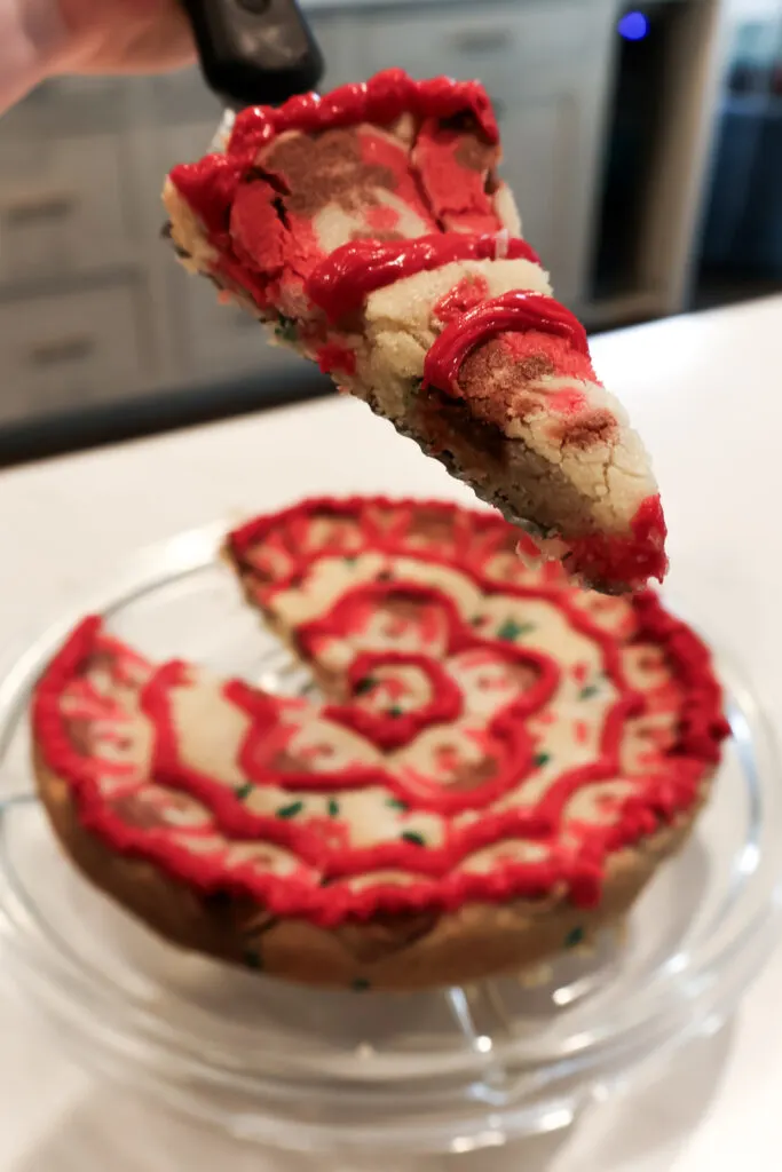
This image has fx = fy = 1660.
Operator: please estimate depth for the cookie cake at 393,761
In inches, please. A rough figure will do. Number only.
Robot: 22
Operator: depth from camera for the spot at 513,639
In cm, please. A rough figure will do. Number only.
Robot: 60
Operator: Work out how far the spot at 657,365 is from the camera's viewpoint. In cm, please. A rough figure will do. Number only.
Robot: 78
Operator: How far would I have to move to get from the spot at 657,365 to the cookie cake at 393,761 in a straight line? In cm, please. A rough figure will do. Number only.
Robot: 30
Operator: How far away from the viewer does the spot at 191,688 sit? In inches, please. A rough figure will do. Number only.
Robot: 23
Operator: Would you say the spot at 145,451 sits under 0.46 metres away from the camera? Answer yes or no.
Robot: no
